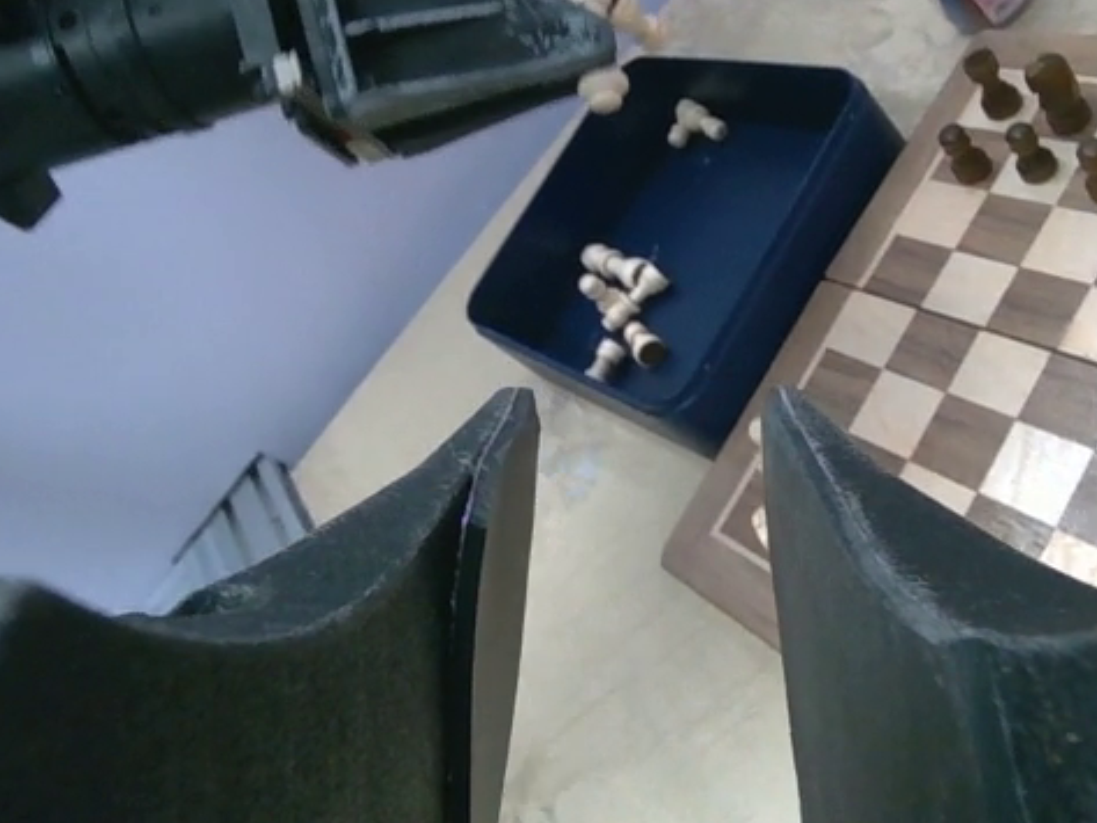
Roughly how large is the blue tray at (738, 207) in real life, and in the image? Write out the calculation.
Actual size ≈ 19.3 cm
Opposite edges: (580, 396), (779, 66)
Size in pixels = √((779 − 580)² + (396 − 66)²) = 385 px
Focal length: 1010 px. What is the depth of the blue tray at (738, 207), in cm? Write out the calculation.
Distance = focal length × actual size / size in pixels = 1010 × 19.3 / 385 = 50.6 cm
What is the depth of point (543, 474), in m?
0.53
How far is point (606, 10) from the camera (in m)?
0.32
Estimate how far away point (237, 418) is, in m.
0.69
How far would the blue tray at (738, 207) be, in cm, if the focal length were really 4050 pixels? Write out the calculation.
Distance = focal length × actual size / size in pixels = 4050 × 19.3 / 385 = 203.0 cm
